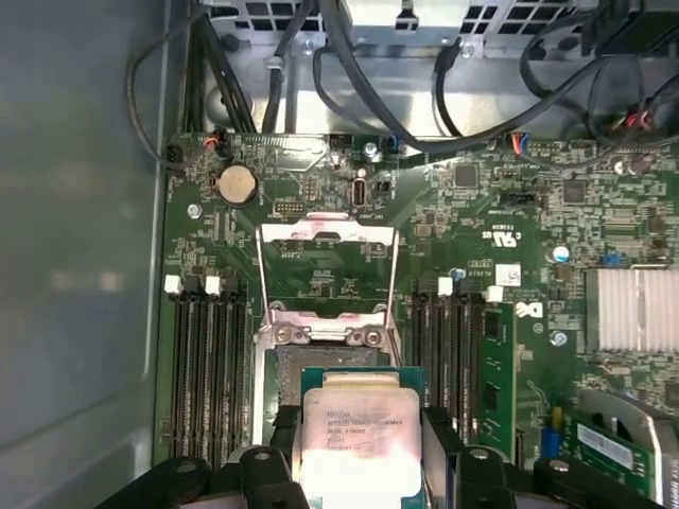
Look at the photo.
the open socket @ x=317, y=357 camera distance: 0.216 metres
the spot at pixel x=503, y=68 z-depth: 0.245 metres
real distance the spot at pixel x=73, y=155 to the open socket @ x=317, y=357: 0.139 metres
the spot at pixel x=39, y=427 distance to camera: 0.141 metres
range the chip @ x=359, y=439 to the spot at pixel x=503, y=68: 0.220 metres
